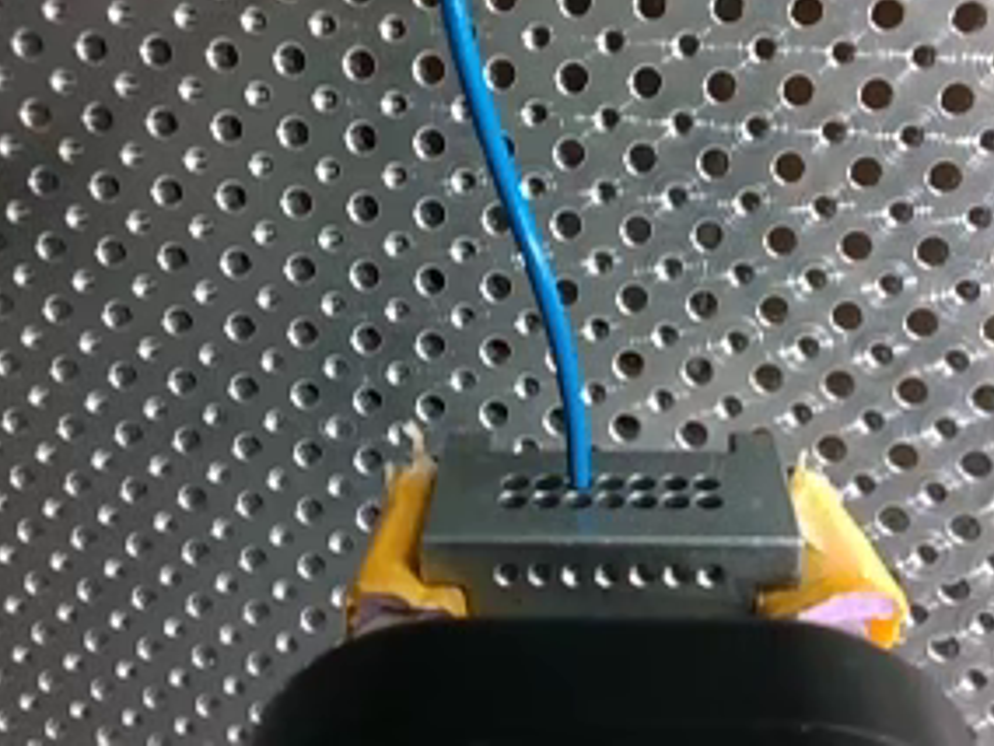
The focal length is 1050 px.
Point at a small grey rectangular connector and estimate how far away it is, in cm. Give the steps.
Pixel: (666, 544)
Endpoints: (428, 525), (796, 525)
Apparent size = 796 - 428 = 368 px
Actual size ≈ 4.0 cm
Depth = focal length × actual size / apparent size = 1050 × 4.0 / 368 = 11.4 cm
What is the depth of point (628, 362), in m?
0.313
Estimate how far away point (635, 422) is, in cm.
31.9
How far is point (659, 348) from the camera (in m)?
0.304
